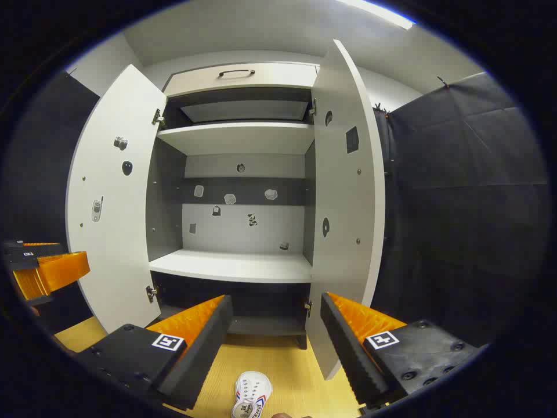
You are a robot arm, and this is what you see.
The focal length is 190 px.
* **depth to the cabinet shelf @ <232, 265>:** 49.9 centimeters.
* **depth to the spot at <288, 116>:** 67.0 centimeters.
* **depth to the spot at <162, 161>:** 50.9 centimeters.
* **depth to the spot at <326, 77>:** 30.6 centimeters.
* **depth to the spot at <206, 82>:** 42.4 centimeters.
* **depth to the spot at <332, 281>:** 29.4 centimeters.
